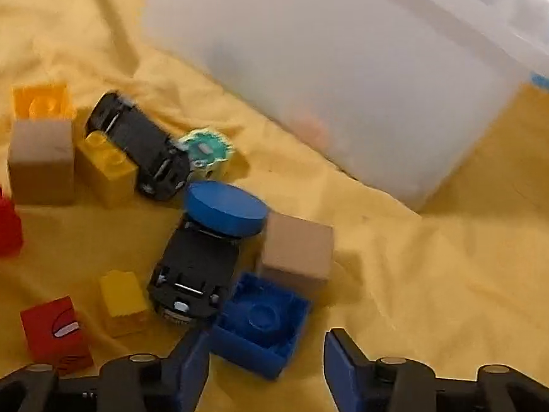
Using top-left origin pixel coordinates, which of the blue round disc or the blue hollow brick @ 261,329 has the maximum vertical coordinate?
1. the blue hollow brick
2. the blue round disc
1.
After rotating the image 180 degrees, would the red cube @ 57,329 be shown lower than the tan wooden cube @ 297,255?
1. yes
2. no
2.
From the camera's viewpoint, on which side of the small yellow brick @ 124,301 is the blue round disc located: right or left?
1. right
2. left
1.
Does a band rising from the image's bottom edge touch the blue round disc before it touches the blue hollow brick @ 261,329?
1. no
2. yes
1.
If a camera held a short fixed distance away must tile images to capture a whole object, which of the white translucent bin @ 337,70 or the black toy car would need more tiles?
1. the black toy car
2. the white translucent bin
2.
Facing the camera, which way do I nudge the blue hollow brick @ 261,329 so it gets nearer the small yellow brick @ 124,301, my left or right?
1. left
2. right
2.
